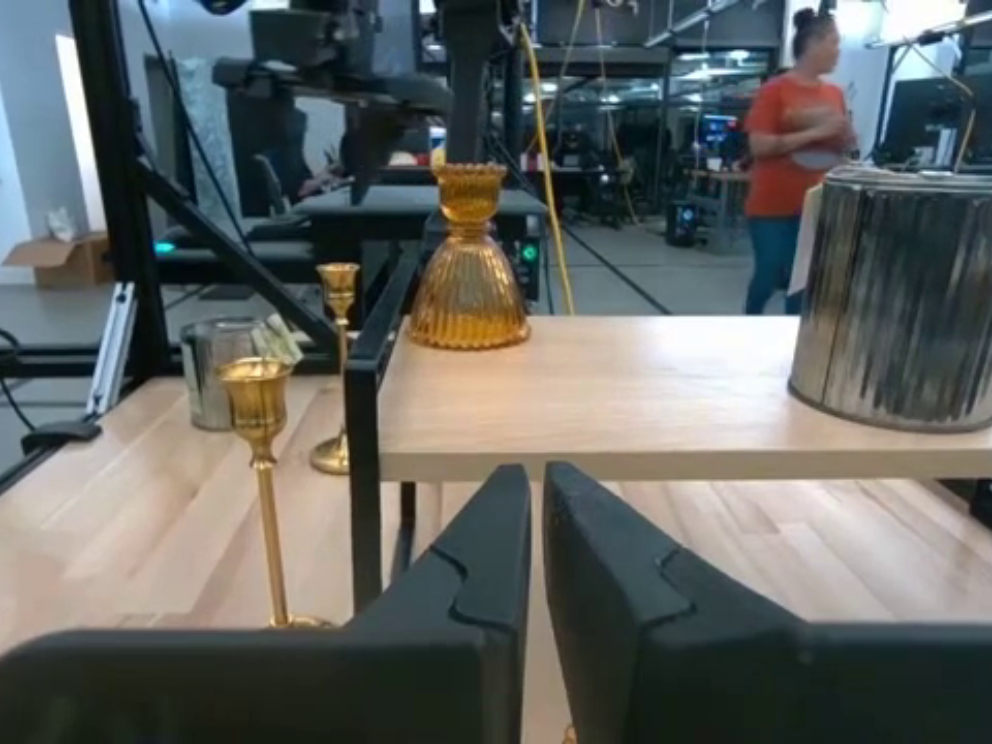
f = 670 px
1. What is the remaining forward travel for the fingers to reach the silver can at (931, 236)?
13.9 cm
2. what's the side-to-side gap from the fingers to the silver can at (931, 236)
Right 14.8 cm
